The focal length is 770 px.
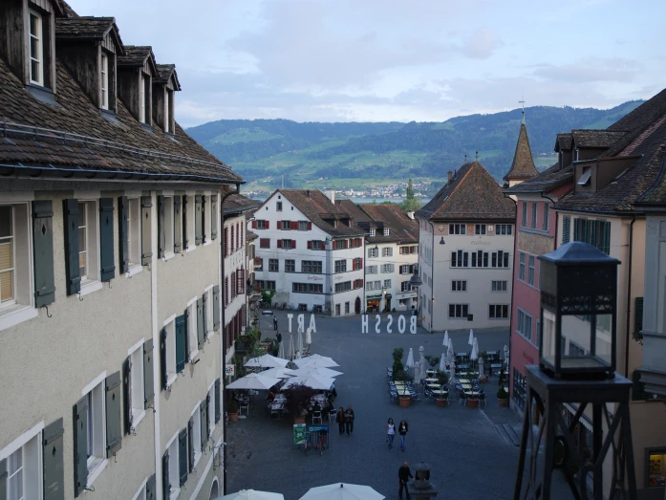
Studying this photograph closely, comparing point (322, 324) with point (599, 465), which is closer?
point (599, 465)

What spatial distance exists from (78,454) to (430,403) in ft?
92.4

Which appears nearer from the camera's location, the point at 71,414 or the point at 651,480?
the point at 71,414

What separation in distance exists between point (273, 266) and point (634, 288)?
56993 millimetres

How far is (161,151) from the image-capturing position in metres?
13.6

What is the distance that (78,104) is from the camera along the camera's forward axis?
11.3m

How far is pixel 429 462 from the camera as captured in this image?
26.8 m

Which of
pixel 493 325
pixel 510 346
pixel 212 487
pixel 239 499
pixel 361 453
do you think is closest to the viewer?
pixel 239 499

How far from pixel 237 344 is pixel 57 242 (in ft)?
99.3

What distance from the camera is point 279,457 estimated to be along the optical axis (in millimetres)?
27180

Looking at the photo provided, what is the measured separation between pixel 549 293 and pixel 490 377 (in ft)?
121

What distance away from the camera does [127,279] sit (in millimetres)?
12250

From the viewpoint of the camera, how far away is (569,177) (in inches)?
1090

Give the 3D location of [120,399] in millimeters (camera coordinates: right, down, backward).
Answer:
(-3211, 2258, -11742)

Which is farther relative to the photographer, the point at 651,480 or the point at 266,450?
the point at 266,450

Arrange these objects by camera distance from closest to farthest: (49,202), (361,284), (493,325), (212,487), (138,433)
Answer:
1. (49,202)
2. (138,433)
3. (212,487)
4. (493,325)
5. (361,284)

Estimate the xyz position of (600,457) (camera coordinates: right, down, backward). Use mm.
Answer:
(2427, 1881, -6952)

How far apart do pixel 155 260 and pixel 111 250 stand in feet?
9.56

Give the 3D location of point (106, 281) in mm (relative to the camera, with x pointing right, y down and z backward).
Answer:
(-3206, 447, -10984)

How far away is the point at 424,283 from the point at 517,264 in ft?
99.6

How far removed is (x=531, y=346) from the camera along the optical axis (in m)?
31.6

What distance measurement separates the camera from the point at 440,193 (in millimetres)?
67587

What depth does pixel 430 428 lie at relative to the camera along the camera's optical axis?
103ft
